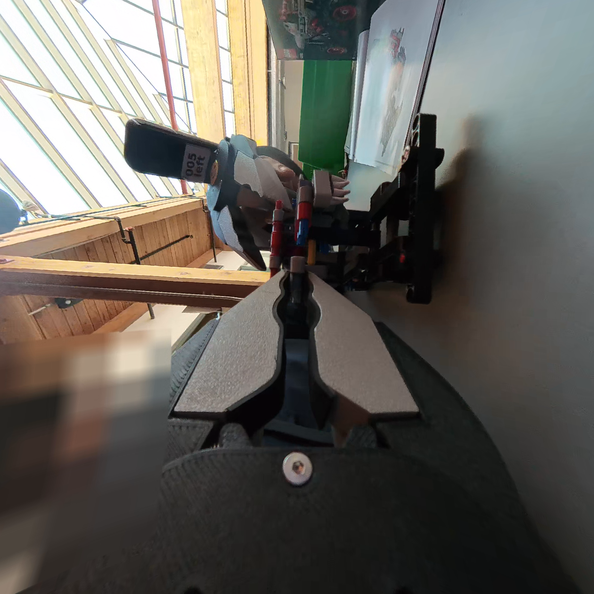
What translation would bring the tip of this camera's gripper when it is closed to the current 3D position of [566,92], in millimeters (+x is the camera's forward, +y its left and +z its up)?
(-91, -67, 37)

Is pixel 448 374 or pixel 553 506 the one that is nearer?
pixel 553 506

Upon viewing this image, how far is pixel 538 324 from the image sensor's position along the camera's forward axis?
65mm

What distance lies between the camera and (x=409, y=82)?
0.552 ft

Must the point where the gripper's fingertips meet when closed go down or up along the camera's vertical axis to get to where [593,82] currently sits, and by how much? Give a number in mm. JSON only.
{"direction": "up", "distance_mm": 34}

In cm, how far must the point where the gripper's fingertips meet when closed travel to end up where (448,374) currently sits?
9.3

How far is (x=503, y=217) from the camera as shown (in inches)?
3.13

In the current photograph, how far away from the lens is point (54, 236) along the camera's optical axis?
2.22 metres

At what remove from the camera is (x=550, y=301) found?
0.06 metres

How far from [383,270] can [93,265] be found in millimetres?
1857

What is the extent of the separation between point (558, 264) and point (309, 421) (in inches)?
13.19

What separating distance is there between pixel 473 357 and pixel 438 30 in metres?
0.17

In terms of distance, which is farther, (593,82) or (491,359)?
(491,359)

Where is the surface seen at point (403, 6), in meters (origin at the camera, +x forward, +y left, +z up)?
(0.195, -0.084, 0.228)

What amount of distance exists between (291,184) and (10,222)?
2.43 metres

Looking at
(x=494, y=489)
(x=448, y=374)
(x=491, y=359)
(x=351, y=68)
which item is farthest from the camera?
(x=351, y=68)

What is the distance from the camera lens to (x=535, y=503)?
63 mm

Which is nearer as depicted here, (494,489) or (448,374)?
(494,489)

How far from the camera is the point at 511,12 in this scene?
82 mm

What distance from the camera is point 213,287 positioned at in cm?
137.5

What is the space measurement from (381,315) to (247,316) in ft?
0.46

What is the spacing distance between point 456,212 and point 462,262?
0.075 ft

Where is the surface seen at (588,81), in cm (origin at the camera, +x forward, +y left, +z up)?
(5.7, -6.7, 4.9)

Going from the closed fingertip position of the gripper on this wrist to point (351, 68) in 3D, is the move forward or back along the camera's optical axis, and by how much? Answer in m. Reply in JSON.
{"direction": "forward", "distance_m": 0.371}

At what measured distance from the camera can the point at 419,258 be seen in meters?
0.11

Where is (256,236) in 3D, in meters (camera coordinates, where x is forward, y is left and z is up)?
(0.259, 0.042, 0.063)

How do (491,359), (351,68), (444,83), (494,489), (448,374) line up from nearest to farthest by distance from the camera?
(494,489)
(491,359)
(448,374)
(444,83)
(351,68)
